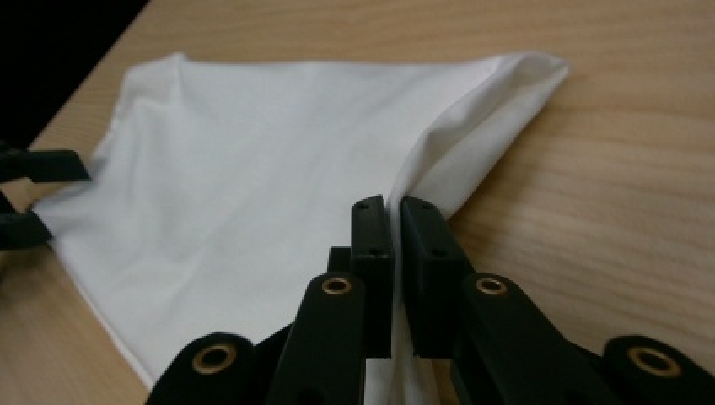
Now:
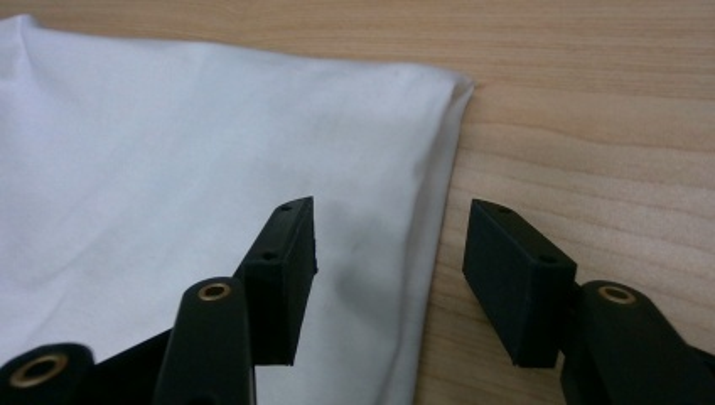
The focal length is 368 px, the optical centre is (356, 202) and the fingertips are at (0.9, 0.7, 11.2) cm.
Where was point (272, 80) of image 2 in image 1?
[371, 86]
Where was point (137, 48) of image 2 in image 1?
[262, 70]
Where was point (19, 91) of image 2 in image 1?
[171, 112]
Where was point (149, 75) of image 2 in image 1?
[270, 92]
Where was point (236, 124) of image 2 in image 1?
[338, 126]
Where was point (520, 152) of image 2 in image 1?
[628, 135]
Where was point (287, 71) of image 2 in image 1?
[386, 78]
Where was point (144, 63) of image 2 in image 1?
[267, 82]
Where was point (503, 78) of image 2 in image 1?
[610, 66]
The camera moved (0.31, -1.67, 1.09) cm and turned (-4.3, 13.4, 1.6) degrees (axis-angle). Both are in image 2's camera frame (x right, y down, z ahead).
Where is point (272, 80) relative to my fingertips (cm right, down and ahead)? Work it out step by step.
In image 1: (371, 86)
Lens distortion: small
Corrected for the turn = (371, 86) rotated by (4.3, -13.4, -1.6) degrees = (279, 53)
Parallax in y = 53 - 80 = -27 px
Pixels from centre = 53 - 202 = -149 px
Depth = (focal length * move down - pixels from centre * move ahead) / parallax = (368 * (-1.67) - (-149) * 1.09) / (-27) = (-614.56 - (-162.41)) / (-27) = -452.15 / (-27) = 16.7 cm
Right of the camera = (x - centre x) * depth / focal length = (272 - 356) * 16.7 / 368 = -3.8 cm
Down from the camera = (y - centre y) * depth / focal length = (80 - 202) * 16.7 / 368 = -5.5 cm
Offset = (right, down, depth) - fingertips = (-3.8, -5.5, 16.7) - (0.9, 0.7, 11.2) = (-4.7, -6.2, 5.5) cm
Is that point where the fingertips would close? no
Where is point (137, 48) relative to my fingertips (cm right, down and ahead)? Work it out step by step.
In image 1: (262, 70)
Lens distortion: small
Corrected for the turn = (262, 70) rotated by (4.3, -13.4, -1.6) degrees = (153, 27)
Parallax in y = 27 - 48 = -21 px
Pixels from centre = 27 - 202 = -175 px
Depth = (focal length * move down - pixels from centre * move ahead) / parallax = (368 * (-1.67) - (-175) * 1.09) / (-21) = (-614.56 - (-190.75)) / (-21) = -423.81 / (-21) = 20.2 cm
Right of the camera: about -12.2 cm
Down from the camera: about -8.6 cm
Offset = (right, down, depth) - fingertips = (-12.2, -8.6, 20.2) - (0.9, 0.7, 11.2) = (-13.1, -9.3, 9.0) cm
Is that point where the fingertips would close? no
